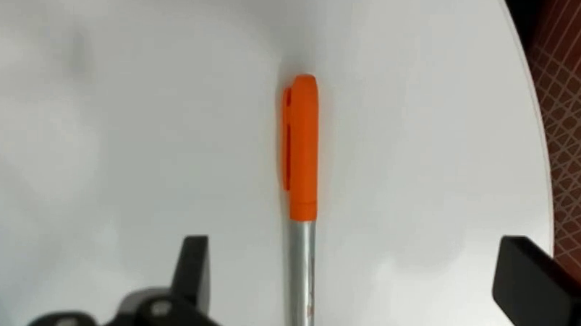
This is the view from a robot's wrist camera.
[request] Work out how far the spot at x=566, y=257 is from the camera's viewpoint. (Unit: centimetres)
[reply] Around 61.2 cm.
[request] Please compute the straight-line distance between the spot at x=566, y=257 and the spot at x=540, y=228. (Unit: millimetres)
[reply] Around 393 mm.
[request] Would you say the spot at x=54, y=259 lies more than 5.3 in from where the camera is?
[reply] Yes.
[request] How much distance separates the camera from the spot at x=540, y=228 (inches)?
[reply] Around 10.7 in.
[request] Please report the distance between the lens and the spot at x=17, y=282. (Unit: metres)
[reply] Around 0.250 m.
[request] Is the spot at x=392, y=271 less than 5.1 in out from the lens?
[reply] No.
